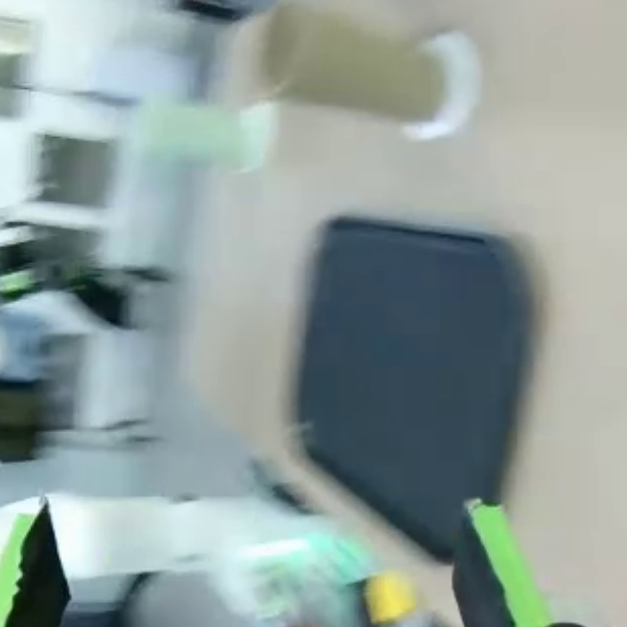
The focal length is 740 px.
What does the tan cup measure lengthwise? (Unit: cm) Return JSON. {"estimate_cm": 15.5}
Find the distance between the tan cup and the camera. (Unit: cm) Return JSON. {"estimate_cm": 53.0}
